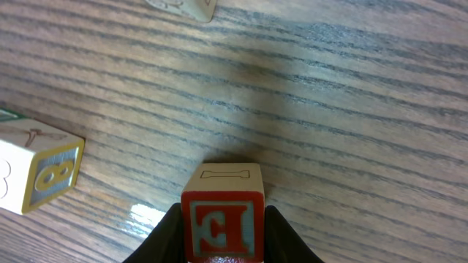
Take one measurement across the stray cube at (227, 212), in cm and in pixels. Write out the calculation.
Actual span ≈ 2.8 cm
Opposite edges: (182, 212), (263, 212)
Span in pixels = 263 - 182 = 81 px
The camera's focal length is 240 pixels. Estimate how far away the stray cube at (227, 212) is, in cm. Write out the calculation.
Distance = focal length * actual span / span in pixels = 240 * 2.8 / 81 = 8.3 cm
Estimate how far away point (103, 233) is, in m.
0.130
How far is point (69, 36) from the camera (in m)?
0.113
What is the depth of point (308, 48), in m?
0.102
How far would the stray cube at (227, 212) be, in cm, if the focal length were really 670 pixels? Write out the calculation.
Distance = focal length * actual span / span in pixels = 670 * 2.8 / 81 = 23.2 cm
